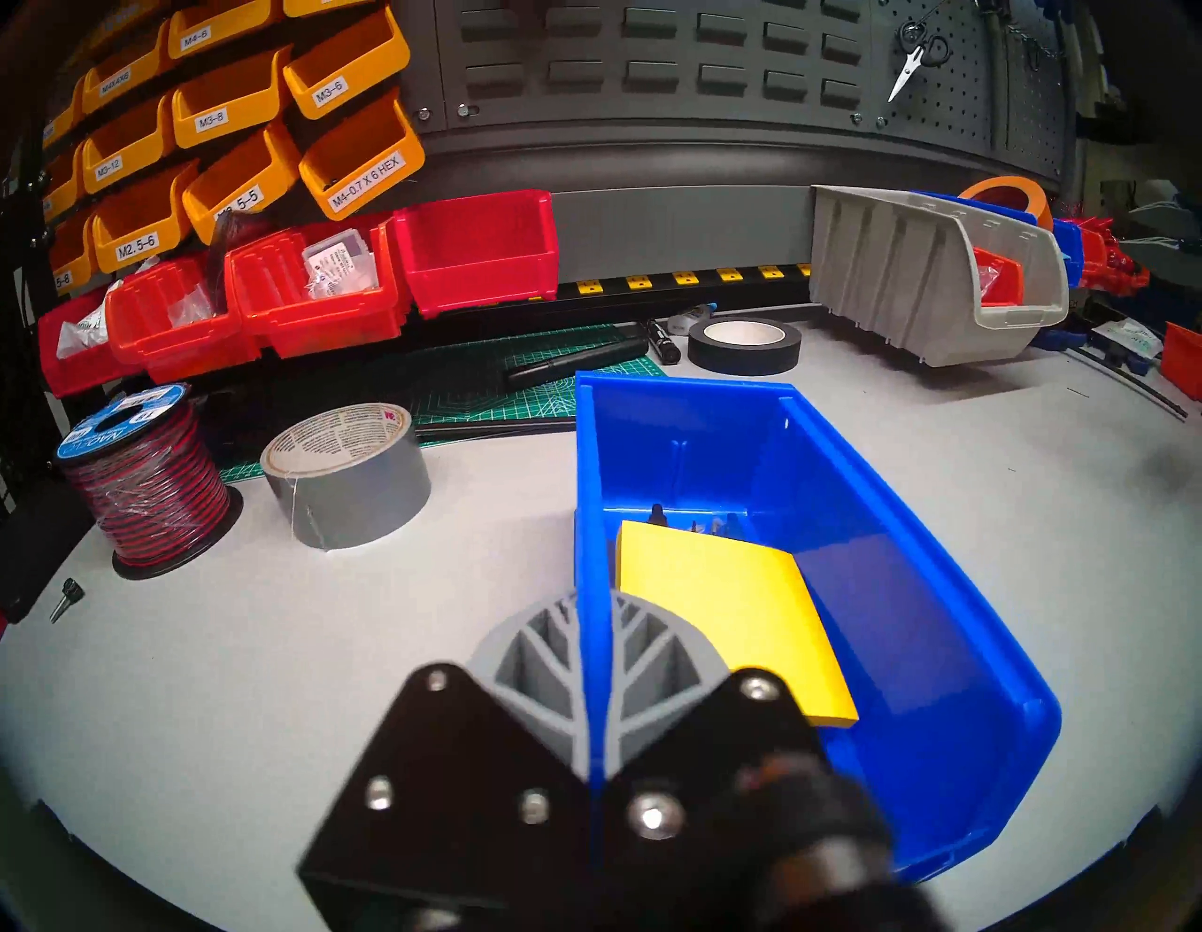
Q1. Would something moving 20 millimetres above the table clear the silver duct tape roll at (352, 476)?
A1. No

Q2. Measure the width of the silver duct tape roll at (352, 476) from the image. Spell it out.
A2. Eighty-one millimetres

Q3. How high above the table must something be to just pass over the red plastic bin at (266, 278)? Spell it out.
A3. One hundred forty-nine millimetres

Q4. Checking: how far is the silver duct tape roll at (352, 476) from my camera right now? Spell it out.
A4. Two hundred twenty-eight millimetres

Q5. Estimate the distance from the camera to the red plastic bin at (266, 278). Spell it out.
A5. Two hundred sixty-nine millimetres

